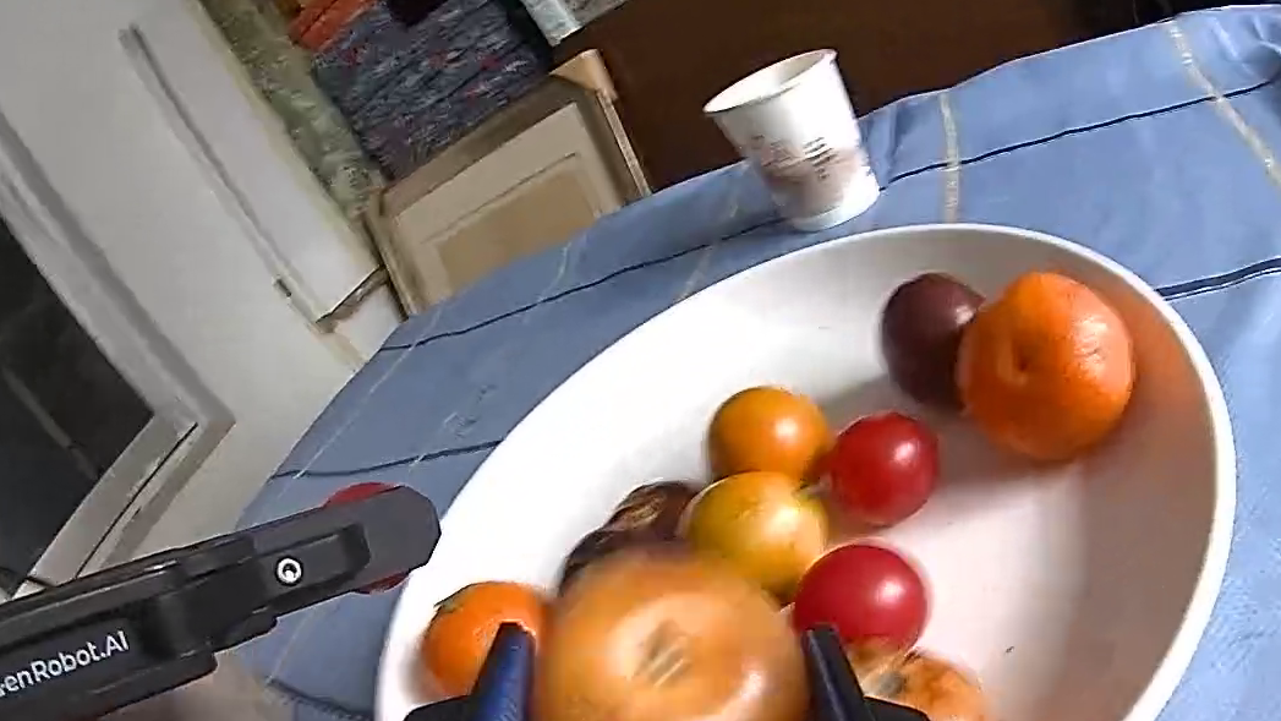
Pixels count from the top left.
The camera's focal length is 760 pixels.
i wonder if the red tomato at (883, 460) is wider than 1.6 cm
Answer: yes
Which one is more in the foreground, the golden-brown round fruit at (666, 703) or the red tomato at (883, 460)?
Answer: I'd say the golden-brown round fruit.
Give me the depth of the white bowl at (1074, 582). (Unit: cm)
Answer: It's about 15.9 cm away.
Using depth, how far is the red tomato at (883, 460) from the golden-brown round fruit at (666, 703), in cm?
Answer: Straight line: 11.2 cm.
